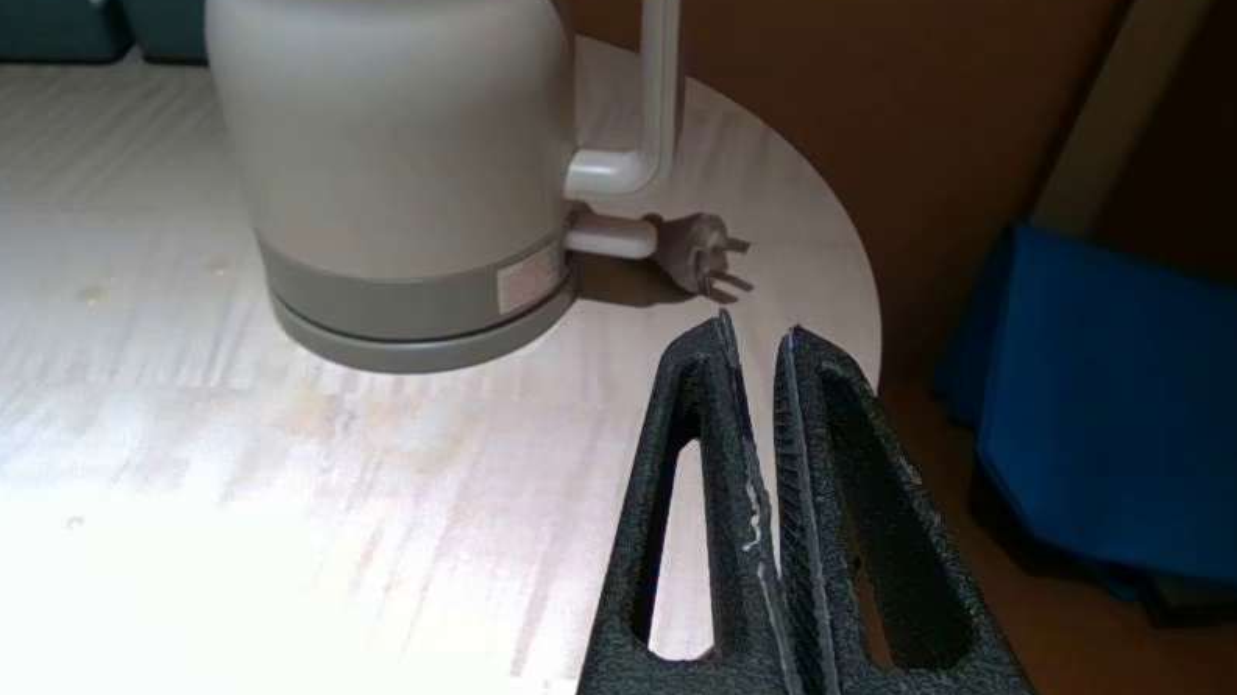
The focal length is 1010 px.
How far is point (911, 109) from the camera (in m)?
0.79
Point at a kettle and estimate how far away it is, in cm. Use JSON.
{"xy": [403, 91], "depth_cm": 34.2}
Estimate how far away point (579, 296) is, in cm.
45.9
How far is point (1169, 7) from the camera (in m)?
0.70
